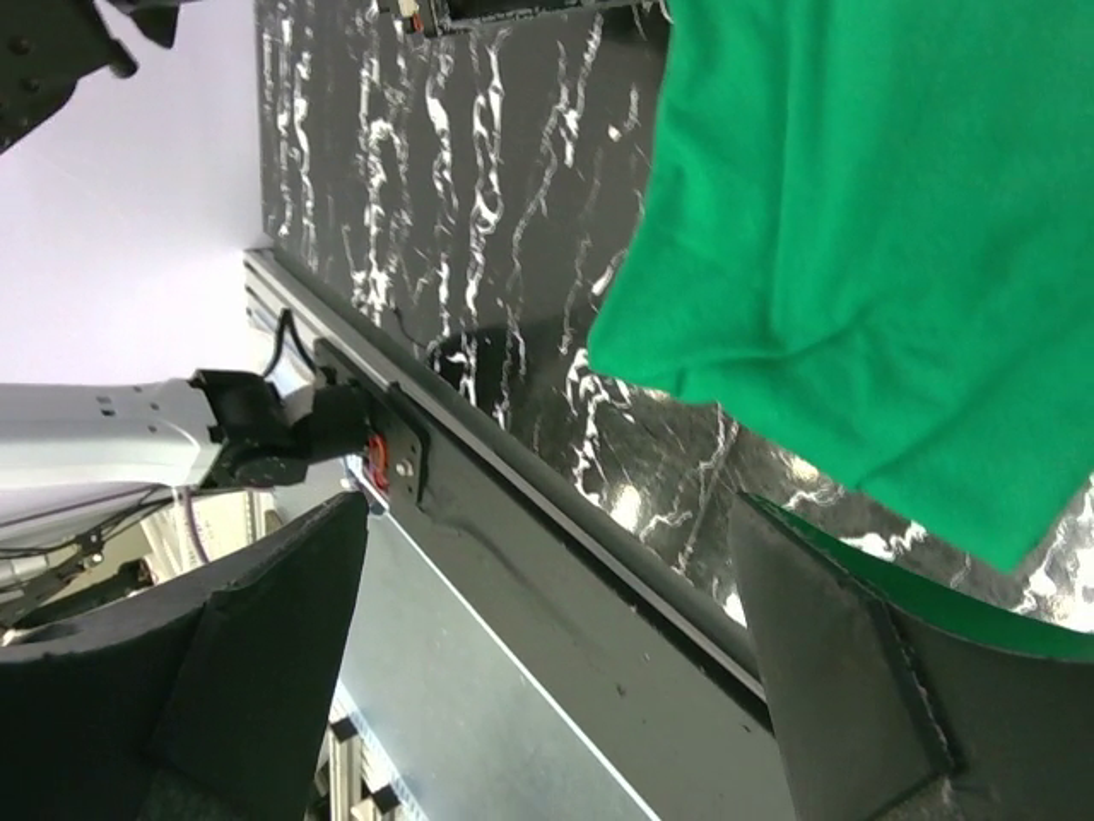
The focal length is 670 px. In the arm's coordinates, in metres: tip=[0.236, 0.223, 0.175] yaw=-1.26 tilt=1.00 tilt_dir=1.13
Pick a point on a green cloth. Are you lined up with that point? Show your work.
Green cloth: at (872, 223)
Going straight down, the gripper lands at: (846, 404)
Gap right in the image ≈ 0.002 m
Gap up in the image ≈ 0.061 m
Image right, in the arm's axes = (cos(yaw), sin(yaw)) = (cos(-1.26), sin(-1.26)) = (0.306, -0.952)
Image up, in the arm's axes = (-sin(yaw), cos(yaw)) = (0.952, 0.306)
Move = gap right × image right + gap up × image up = 0.002 × (0.306, -0.952) + 0.061 × (0.952, 0.306) = (0.059, 0.017) m
New position = tip + move = (0.236, 0.223) + (0.059, 0.017) = (0.295, 0.240) m
Distance to move = √(0.059² + 0.017²) = 0.061 m
Lined up (within 0.02 m)? 0.061 ≥ 0.02, so no
